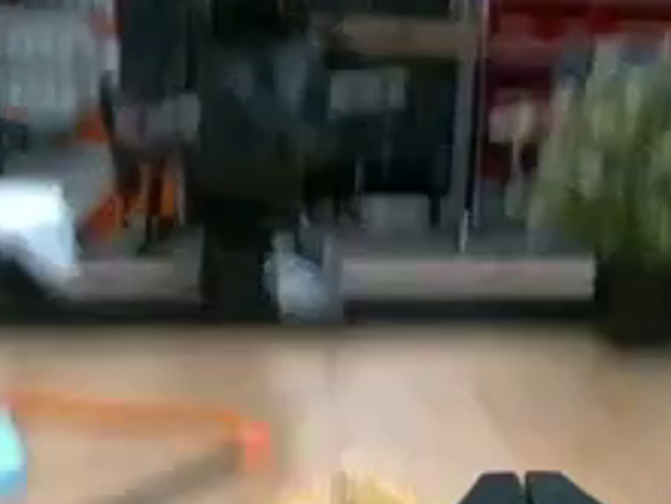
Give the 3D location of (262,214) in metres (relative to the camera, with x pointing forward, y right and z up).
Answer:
(0.744, -0.052, 0.027)

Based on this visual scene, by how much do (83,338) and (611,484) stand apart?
1.325ft

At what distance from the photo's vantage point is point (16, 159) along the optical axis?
9.341 feet

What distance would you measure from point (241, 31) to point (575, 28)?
3837 millimetres

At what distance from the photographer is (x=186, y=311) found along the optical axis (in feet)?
2.488

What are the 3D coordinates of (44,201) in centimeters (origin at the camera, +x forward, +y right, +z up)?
(231.9, -65.5, 10.8)

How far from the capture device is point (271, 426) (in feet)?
1.926

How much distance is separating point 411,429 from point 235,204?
0.787 feet

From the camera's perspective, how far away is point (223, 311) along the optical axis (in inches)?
29.90

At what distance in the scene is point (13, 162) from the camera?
2.829 metres

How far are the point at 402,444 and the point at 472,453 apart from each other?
0.134 feet

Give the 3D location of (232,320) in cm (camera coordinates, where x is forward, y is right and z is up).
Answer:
(76.2, -7.7, -5.3)

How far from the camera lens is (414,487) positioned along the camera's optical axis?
0.513 m

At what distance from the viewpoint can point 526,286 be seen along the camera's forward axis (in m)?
0.802

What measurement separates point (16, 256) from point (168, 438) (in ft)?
0.784

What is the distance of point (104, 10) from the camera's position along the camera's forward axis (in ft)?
9.853

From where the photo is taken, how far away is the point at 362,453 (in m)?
0.555
